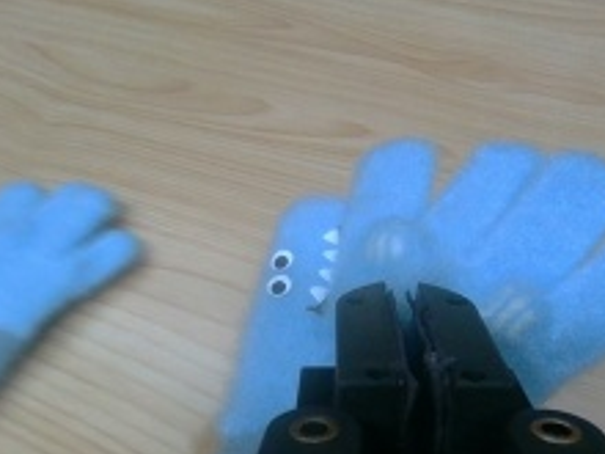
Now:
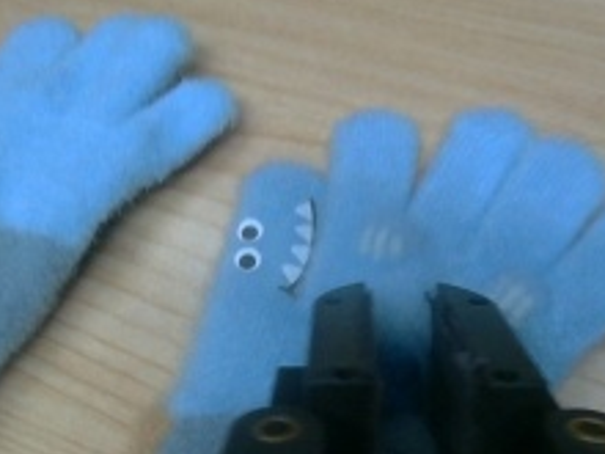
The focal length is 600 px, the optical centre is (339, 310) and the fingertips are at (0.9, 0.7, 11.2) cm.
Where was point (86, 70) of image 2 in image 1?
[43, 220]
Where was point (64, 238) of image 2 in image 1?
[16, 331]
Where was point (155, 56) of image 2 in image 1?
[88, 214]
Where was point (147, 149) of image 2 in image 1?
[76, 276]
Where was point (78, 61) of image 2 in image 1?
[39, 214]
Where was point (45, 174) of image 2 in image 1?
[6, 290]
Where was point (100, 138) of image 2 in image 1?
[45, 268]
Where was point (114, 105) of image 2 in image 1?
[57, 246]
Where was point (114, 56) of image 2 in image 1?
[62, 212]
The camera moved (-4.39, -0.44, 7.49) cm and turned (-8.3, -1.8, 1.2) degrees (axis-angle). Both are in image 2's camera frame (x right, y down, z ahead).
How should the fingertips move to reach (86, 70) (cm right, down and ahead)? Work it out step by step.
Same point in image 1: (43, 220)
Lens distortion: small
With the camera's turn undone = (43, 220) rotated by (8.3, 1.8, -1.2) degrees = (54, 137)
Shift in y = 137 - 70 = 67 px
Pixels from centre = 137 - 310 = -173 px
Depth = (focal length * move down - pixels from centre * move ahead) / shift = (600 * (-0.44) - (-173) * 7.49) / 67 = (-264 - (-1295.77)) / 67 = 1031.77 / 67 = 15.4 cm
Right of the camera = (x - centre x) * depth / focal length = (86 - 339) * 15.4 / 600 = -6.5 cm
Down from the camera = (y - centre y) * depth / focal length = (70 - 310) * 15.4 / 600 = -6.2 cm
From the fingertips = (right, down, depth) - fingertips = (-6.5, -6.2, 15.4) - (0.9, 0.7, 11.2) = (-7.4, -6.9, 4.2) cm
Between the fingers? no
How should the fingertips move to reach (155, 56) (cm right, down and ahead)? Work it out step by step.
Same point in image 1: (88, 214)
Lens distortion: small
With the camera's turn undone = (88, 214) rotated by (8.3, 1.8, -1.2) degrees = (99, 129)
Shift in y = 129 - 56 = 73 px
Pixels from centre = 129 - 310 = -181 px
Depth = (focal length * move down - pixels from centre * move ahead) / shift = (600 * (-0.44) - (-181) * 7.49) / 73 = (-264 - (-1355.69)) / 73 = 1091.69 / 73 = 15.0 cm
Right of the camera = (x - centre x) * depth / focal length = (155 - 339) * 15.0 / 600 = -4.6 cm
Down from the camera = (y - centre y) * depth / focal length = (56 - 310) * 15.0 / 600 = -6.3 cm
From the fingertips = (right, down, depth) - fingertips = (-4.6, -6.3, 15.0) - (0.9, 0.7, 11.2) = (-5.5, -7.0, 3.8) cm
Between the fingers? no
